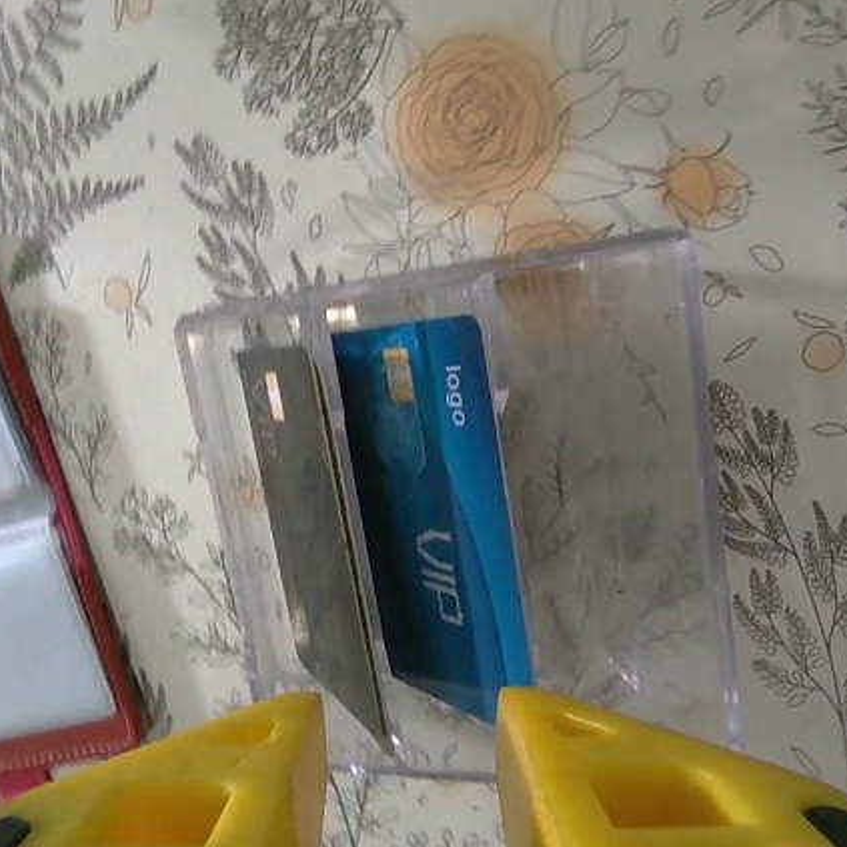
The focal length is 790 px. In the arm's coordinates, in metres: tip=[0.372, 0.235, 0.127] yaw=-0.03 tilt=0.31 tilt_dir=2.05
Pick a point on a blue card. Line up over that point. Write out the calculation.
Blue card: at (437, 511)
Going straight down, the gripper lands at: (454, 563)
Error right in the image ≈ -0.003 m
Error up in the image ≈ 0.009 m
Image right, in the arm's axes = (cos(yaw), sin(yaw)) = (cos(-0.03), sin(-0.03)) = (1.000, -0.030)
Image up, in the arm's axes = (-sin(yaw), cos(yaw)) = (0.030, 1.000)
Move = error right * image right + error up * image up = -0.003 * (1.000, -0.030) + 0.009 * (0.030, 1.000) = (-0.003, 0.009) m
Goal = tip + move = (0.372, 0.235) + (-0.003, 0.009) = (0.369, 0.244) m
Length of the move = sqrt((-0.003)^2 + 0.009^2) = 0.009 m
Lined up before the move (within 0.02 m)? 0.009 < 0.02, so yes
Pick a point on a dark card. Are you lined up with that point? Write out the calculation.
Dark card: at (315, 551)
Going straight down, the gripper lands at: (454, 563)
Error right in the image ≈ -0.031 m
Error up in the image ≈ -0.003 m
Image right, in the arm's axes = (cos(yaw), sin(yaw)) = (cos(-0.03), sin(-0.03)) = (1.000, -0.030)
Image up, in the arm's axes = (-sin(yaw), cos(yaw)) = (0.030, 1.000)
Move = error right * image right + error up * image up = -0.031 * (1.000, -0.030) + (-0.003) * (0.030, 1.000) = (-0.031, -0.002) m
Goal = tip + move = (0.372, 0.235) + (-0.031, -0.002) = (0.341, 0.233) m
Length of the move = sqrt((-0.031)^2 + (-0.002)^2) = 0.031 m
Lined up (within 0.02 m)? 0.031 >= 0.02, so no
